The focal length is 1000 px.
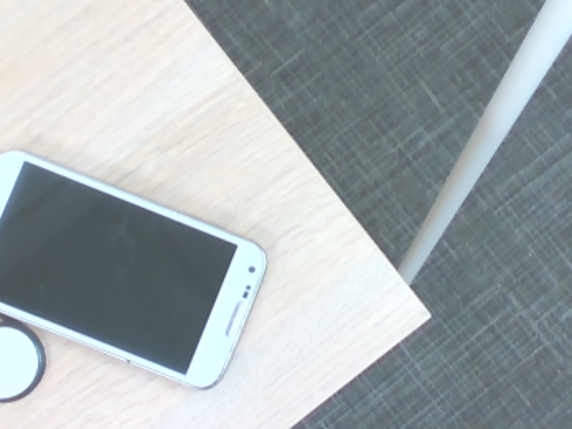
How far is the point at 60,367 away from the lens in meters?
0.452

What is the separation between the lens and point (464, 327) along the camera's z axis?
123.7 centimetres

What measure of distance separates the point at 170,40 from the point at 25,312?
0.139 meters

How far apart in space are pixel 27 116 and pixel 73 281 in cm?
8.0

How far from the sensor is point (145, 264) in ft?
1.457

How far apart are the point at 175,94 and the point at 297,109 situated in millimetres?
766

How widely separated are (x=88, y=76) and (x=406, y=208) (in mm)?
800

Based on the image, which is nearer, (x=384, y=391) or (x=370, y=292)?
(x=370, y=292)

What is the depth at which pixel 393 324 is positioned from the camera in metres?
0.451

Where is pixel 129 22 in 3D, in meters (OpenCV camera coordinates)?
(-0.072, -0.088, 0.462)

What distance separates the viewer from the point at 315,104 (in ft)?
4.000

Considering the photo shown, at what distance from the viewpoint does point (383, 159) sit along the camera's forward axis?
1.221m

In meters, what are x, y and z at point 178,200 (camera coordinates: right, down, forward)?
(-0.049, -0.006, 0.456)

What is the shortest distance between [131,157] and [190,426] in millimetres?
125

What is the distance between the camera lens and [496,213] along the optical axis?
124.0 cm

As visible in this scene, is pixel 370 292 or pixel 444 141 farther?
pixel 444 141

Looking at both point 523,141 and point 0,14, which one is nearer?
point 0,14

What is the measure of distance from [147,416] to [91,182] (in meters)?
0.108

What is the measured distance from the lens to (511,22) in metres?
1.223

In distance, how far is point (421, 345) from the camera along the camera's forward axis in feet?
4.059

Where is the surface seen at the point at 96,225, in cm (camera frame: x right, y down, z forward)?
(-8.4, 0.5, 44.6)
